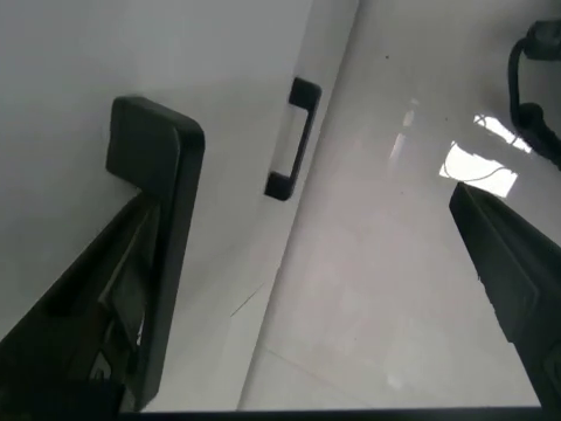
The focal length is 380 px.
**Tell me if the spot at pixel <375, 264> is nearer to the camera than 300mm. True or false?**
false

**Under 200mm from the camera, the spot at pixel <431, 177>? True or false?**
false

**Is the spot at pixel <372, 257> further back in the scene than the spot at pixel <431, 78>? True or false?**
true

**What is the direct line distance between the spot at pixel <431, 177> and the spot at pixel <372, 257>? (Unit: millimeters)**
127

